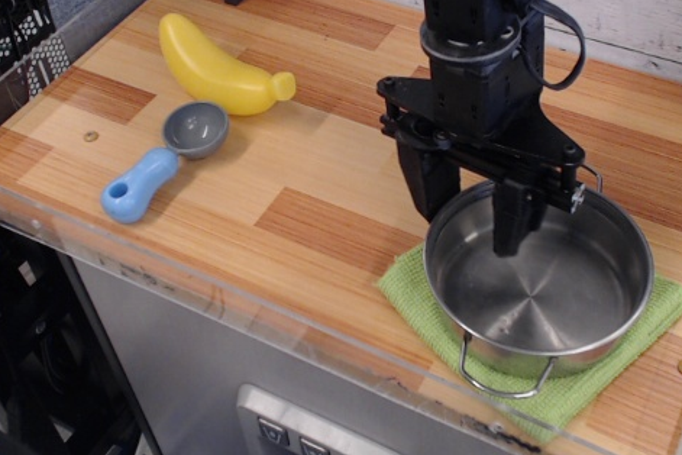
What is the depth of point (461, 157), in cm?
39.0
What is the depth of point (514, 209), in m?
0.371
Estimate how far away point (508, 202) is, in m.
0.370
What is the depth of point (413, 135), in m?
0.393
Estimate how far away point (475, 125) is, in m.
0.361
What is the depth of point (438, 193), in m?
0.419
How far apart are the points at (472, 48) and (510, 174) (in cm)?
6.1
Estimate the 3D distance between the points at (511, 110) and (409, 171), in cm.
6.0
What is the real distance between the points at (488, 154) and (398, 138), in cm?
4.1
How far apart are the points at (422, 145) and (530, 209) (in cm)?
5.6
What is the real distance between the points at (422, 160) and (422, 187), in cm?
1.6
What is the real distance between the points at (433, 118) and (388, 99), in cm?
3.5
